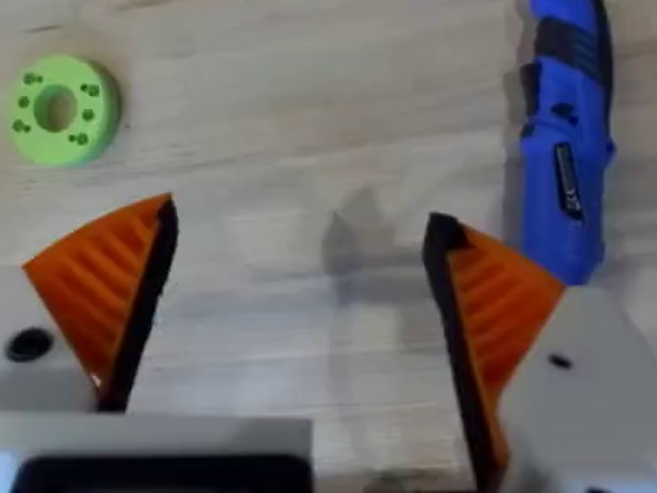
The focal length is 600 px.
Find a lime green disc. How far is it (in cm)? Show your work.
Pixel: (62, 111)
Opposite edges: (8, 110), (119, 110)
Apparent size = 119 - 8 = 111 px
Actual size ~ 9.0 cm
Depth = focal length * actual size / apparent size = 600 * 9.0 / 111 = 48.6 cm
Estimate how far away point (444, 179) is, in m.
0.41
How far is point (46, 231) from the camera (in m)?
0.48
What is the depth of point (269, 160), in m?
0.44
